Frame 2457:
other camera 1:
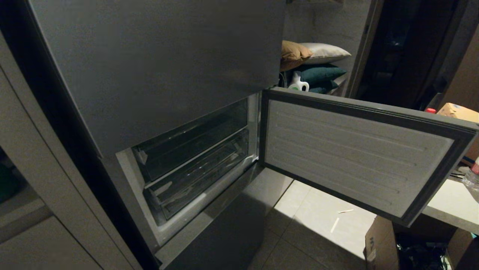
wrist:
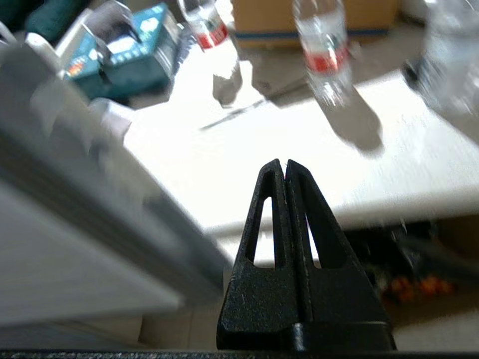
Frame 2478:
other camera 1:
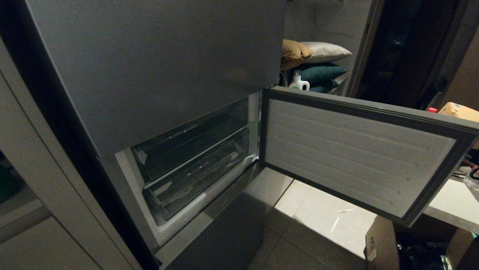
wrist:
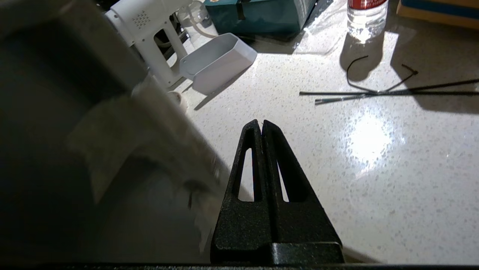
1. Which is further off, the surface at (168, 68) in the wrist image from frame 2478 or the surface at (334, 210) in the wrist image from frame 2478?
The surface at (168, 68) in the wrist image from frame 2478
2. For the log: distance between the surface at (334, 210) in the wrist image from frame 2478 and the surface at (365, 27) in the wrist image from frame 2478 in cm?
31.0 centimeters
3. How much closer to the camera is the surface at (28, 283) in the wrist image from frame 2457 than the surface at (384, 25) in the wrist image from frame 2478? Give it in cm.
6.5 centimeters
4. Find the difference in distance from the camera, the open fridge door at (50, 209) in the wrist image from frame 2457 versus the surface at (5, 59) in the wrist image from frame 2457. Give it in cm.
4.6 centimeters
